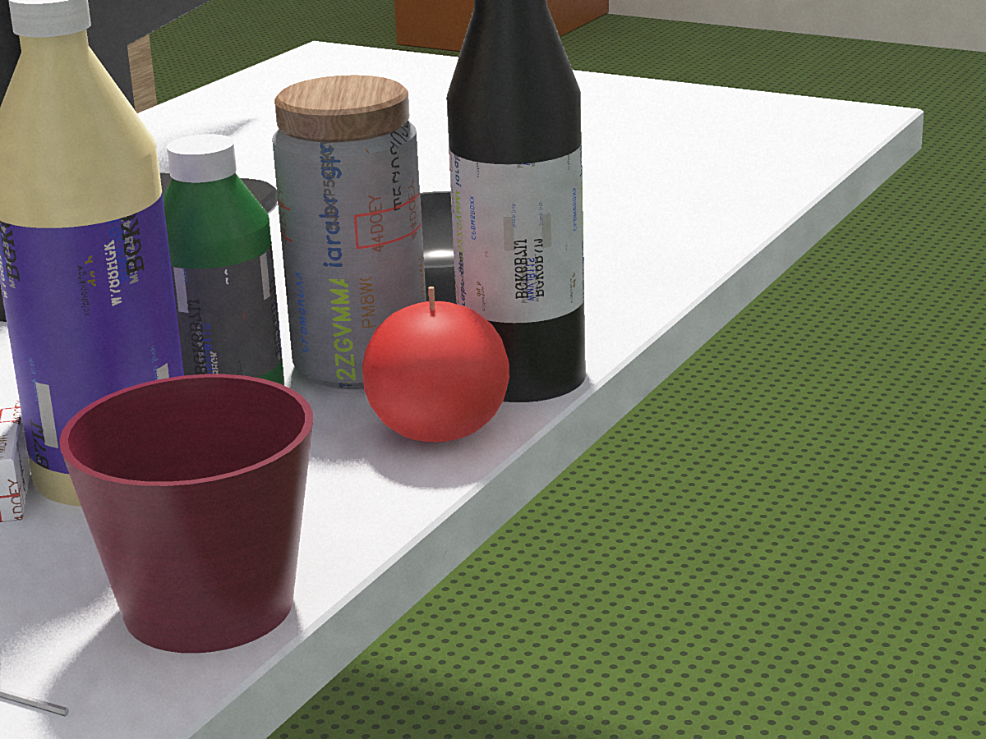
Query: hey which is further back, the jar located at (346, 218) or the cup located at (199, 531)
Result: The jar.
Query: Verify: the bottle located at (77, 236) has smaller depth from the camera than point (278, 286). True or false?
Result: True
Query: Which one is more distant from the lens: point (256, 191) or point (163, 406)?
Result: Point (256, 191) is farther.
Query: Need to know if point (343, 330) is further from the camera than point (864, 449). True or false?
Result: False
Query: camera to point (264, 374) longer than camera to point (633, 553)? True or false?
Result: False
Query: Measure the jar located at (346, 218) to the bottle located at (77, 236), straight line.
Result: Looks like 143 millimeters.
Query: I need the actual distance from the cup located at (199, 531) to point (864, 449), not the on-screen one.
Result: ~1609 millimeters
